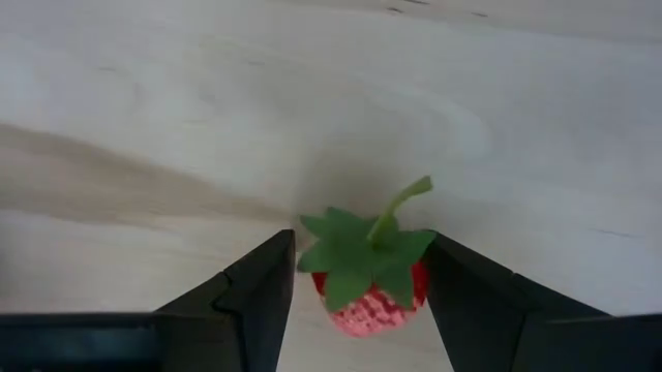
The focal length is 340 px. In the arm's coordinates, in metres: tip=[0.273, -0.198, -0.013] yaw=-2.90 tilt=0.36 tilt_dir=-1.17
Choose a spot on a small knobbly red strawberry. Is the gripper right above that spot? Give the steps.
Small knobbly red strawberry: pixel (373, 295)
Where the gripper would land: (364, 247)
Gap right in the image ≈ 0.001 m
Gap up in the image ≈ -0.011 m
Image right, in the arm's axes = (cos(yaw), sin(yaw)) = (cos(-2.90), sin(-2.90)) = (-0.971, -0.239)
Image up, in the arm's axes = (-sin(yaw), cos(yaw)) = (0.239, -0.971)
Move = gap right · image right + gap up · image up = 0.001 · (-0.971, -0.239) + (-0.011) · (0.239, -0.971) = (-0.004, 0.010) m
New position = tip + move = (0.273, -0.198) + (-0.004, 0.010) = (0.269, -0.188) m
Distance to move = √((-0.004)² + 0.010²) = 0.011 m
Lined up (within 0.02 m)? 0.011 < 0.02, so yes
